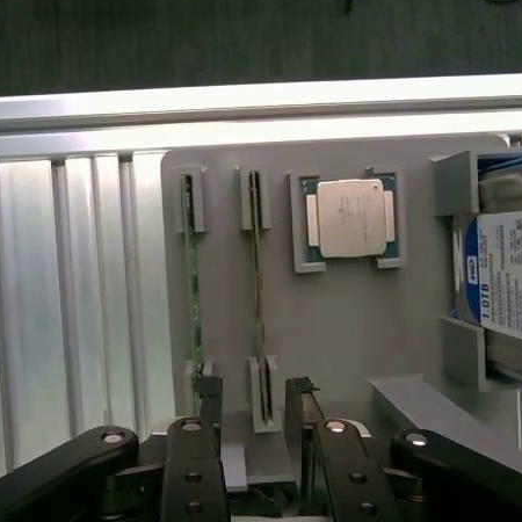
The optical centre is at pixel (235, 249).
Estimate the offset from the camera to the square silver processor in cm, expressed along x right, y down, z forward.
(6.4, -2.2, 25.5)
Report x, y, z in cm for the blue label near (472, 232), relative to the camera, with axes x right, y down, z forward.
(12.7, -0.9, 24.4)
